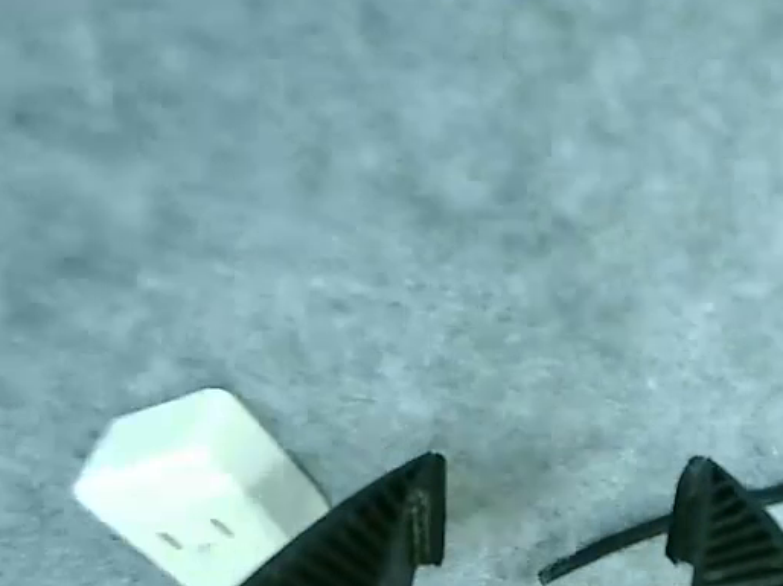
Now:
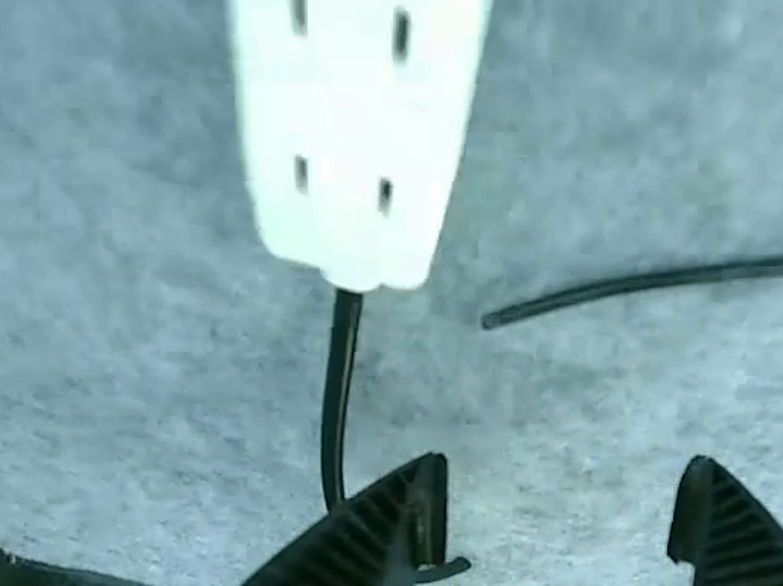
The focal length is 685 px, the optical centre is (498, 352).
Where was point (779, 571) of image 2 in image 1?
on the gripper
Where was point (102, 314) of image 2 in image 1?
out of view
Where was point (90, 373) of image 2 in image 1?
out of view
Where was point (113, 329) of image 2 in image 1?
out of view
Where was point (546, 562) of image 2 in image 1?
out of view
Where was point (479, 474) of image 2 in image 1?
out of view
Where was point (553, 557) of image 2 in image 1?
out of view
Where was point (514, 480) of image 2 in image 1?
out of view
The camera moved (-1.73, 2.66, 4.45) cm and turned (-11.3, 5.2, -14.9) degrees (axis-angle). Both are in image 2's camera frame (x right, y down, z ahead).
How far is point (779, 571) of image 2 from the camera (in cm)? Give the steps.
In image 1: it moves with the camera, so can't triangulate
Depth by eye ≈ 9.2 cm
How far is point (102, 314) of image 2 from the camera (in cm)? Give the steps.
In image 1: out of view, so can't triangulate
Depth by eye ≈ 14.6 cm
